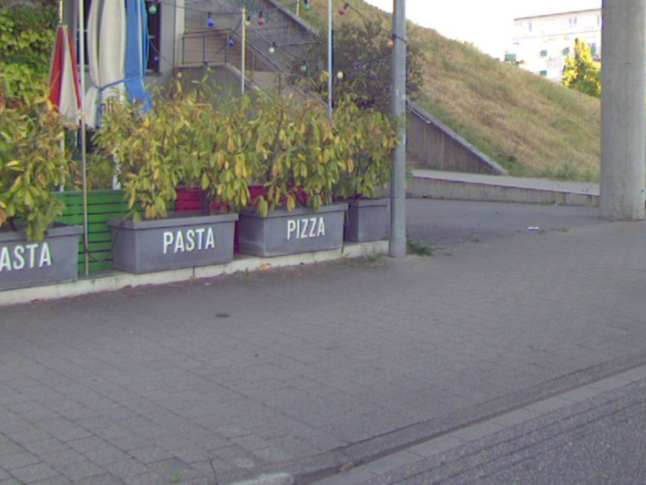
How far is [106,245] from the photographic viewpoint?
25.2ft

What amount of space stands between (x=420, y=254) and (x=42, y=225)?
3648 mm

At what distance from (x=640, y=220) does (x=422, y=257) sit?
447 centimetres

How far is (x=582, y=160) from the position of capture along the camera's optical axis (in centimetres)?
2292

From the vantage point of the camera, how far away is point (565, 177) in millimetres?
18528

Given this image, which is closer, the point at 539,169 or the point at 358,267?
the point at 358,267

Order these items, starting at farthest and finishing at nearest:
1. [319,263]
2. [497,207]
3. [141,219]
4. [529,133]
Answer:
1. [529,133]
2. [497,207]
3. [319,263]
4. [141,219]

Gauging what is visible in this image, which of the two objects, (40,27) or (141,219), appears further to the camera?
(40,27)

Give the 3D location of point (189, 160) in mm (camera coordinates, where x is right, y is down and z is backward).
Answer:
(-1117, -657, -7499)

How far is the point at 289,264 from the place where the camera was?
27.2ft

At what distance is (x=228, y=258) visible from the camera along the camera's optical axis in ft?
25.9

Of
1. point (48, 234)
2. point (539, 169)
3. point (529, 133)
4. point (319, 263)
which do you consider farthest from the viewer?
point (529, 133)

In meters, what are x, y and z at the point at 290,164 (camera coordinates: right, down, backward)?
(-0.36, -0.83, -9.93)

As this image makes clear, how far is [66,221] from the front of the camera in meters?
7.13

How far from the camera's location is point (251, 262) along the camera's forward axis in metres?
8.16

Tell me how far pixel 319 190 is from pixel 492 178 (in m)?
10.1

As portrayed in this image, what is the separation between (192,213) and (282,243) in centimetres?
86

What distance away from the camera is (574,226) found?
11298mm

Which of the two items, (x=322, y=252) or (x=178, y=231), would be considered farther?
(x=322, y=252)

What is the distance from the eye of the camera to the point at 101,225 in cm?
762

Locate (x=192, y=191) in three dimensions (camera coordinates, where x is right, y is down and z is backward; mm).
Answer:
(-1178, -444, -8151)

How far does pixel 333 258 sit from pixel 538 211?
212 inches

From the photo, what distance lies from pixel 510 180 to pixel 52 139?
12194mm
